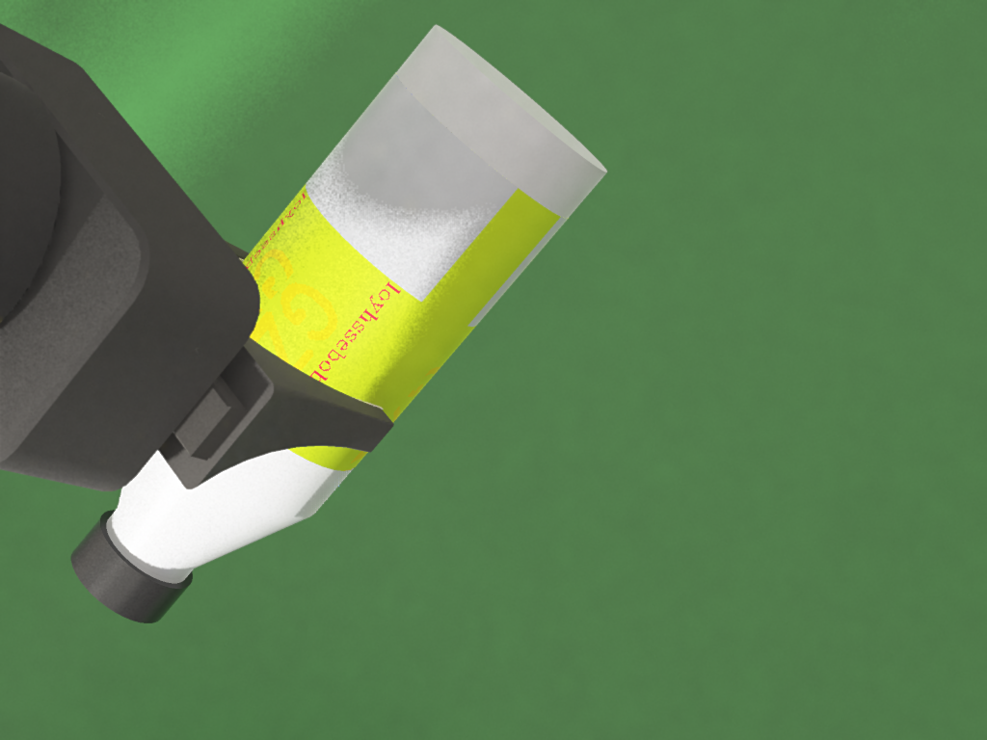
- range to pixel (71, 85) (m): 0.337
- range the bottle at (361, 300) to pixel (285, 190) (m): 1.253
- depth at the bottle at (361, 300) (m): 0.377
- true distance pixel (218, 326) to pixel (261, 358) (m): 0.027
